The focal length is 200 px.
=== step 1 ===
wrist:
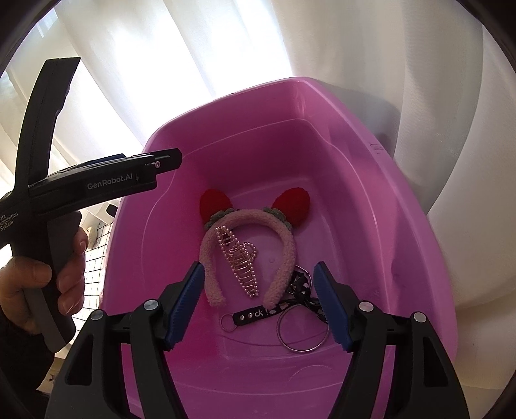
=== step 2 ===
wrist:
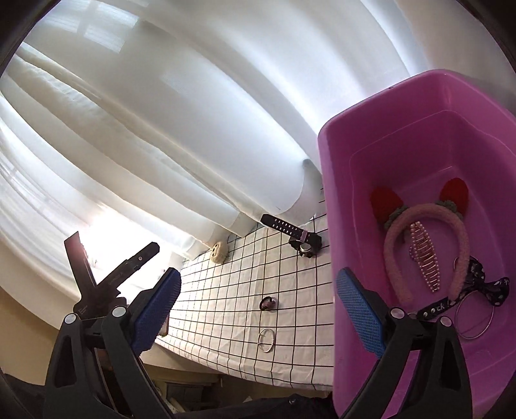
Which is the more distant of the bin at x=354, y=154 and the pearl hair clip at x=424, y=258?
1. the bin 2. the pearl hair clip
1
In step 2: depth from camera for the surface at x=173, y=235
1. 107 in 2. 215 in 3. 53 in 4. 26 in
4
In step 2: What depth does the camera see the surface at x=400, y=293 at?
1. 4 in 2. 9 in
2
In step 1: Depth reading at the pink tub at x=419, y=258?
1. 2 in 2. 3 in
2
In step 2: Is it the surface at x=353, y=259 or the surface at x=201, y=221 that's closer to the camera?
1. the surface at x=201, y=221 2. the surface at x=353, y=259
2
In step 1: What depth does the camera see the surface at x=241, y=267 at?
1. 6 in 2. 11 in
2
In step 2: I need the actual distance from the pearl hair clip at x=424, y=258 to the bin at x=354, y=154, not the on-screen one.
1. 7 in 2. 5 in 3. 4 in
1
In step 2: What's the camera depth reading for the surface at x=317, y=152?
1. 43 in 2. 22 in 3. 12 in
3
